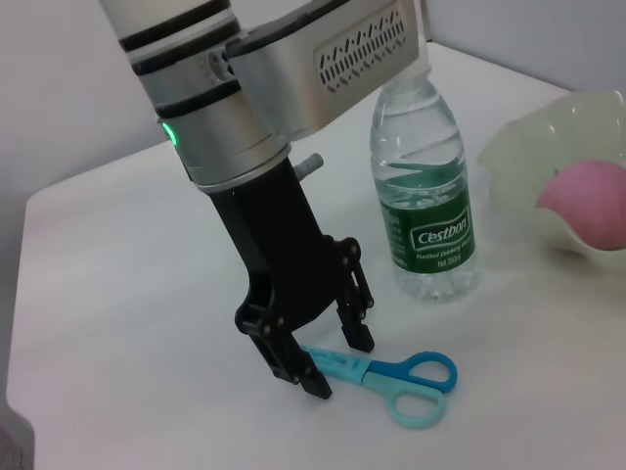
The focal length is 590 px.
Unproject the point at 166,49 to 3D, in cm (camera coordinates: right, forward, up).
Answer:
(-6.5, 25.5, 8.0)

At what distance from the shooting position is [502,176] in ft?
1.464

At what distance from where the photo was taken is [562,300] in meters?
0.392

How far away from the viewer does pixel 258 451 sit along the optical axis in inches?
13.87

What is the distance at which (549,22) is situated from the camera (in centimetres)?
62.5

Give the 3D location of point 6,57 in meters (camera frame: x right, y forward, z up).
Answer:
(-0.363, 0.693, 0.208)

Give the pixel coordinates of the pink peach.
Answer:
[587,200]

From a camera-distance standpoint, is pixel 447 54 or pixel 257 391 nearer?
pixel 257 391

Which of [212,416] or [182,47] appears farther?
[212,416]

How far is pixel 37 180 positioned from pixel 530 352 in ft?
2.142

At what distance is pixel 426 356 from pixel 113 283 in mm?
308

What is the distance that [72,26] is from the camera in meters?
0.713

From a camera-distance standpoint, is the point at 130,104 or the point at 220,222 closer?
the point at 220,222

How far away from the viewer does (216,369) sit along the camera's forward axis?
418 millimetres

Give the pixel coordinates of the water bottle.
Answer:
(424, 196)

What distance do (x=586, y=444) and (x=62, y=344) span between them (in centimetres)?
39.0

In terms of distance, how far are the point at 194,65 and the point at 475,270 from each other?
25.3 cm

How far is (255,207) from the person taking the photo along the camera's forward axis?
290 mm

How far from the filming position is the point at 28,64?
2.325 ft
